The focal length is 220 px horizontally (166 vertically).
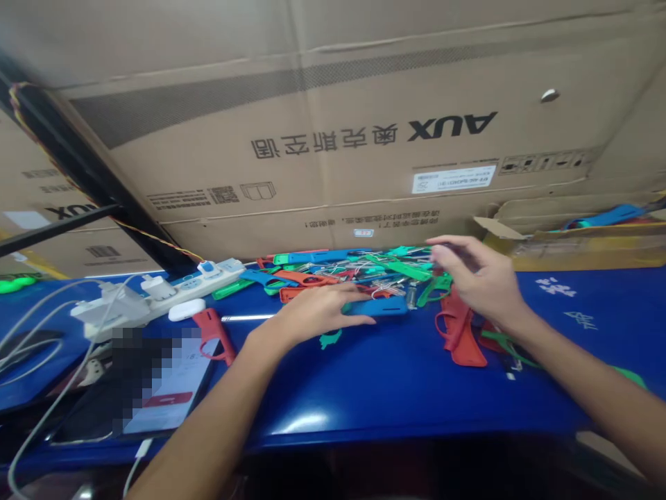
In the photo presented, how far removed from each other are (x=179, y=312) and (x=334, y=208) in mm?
389

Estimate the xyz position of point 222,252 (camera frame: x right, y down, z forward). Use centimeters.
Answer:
(-26.7, 0.8, 54.2)

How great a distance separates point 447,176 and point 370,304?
33.3cm

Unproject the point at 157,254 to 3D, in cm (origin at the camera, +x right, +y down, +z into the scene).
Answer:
(-39.2, 1.3, 50.0)

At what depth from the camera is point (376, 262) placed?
472 mm

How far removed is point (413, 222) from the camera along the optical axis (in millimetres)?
483

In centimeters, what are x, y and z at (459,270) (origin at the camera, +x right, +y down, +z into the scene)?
(13.6, 3.0, 23.8)

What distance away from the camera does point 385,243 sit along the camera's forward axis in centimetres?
52.3

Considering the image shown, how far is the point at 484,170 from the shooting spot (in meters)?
0.40

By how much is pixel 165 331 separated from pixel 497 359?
0.53m

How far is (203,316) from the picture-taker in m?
0.38

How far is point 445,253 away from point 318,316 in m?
0.17

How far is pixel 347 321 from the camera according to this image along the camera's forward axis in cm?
29.5

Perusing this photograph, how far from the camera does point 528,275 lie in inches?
16.74

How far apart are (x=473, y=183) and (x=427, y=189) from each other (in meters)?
0.09

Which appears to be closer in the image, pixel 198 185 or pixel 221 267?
pixel 198 185

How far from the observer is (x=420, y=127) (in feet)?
1.14

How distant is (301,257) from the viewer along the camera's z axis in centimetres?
48.9

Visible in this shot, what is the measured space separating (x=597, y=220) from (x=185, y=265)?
885 millimetres
